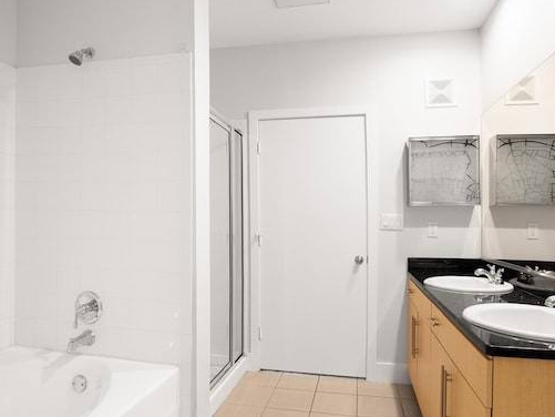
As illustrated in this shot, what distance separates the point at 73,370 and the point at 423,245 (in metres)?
2.48

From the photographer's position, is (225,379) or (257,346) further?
(257,346)

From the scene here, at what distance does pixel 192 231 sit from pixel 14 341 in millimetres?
1208

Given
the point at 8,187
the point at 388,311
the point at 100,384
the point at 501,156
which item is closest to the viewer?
the point at 100,384

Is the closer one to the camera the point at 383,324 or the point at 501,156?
the point at 501,156

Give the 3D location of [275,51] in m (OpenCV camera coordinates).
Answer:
(-0.02, -1.30, 3.31)

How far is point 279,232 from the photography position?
328cm

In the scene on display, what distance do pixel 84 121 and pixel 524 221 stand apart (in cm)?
245

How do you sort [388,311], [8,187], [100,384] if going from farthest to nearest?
[388,311]
[8,187]
[100,384]

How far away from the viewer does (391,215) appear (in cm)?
312

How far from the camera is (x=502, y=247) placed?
251cm

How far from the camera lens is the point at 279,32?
3.11 meters

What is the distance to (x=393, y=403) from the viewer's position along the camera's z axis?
273cm

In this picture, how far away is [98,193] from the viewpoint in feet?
6.69

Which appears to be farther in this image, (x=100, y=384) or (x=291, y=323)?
(x=291, y=323)

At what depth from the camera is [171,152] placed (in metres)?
1.97

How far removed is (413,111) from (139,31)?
2.08m

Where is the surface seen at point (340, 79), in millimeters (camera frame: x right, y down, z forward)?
(502, -1034, 3219)

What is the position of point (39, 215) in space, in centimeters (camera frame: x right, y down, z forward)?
(-130, 4, 210)

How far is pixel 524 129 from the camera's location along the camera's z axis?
225cm

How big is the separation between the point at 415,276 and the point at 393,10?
1830mm

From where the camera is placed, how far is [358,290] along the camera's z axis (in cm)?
316

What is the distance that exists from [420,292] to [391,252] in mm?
694
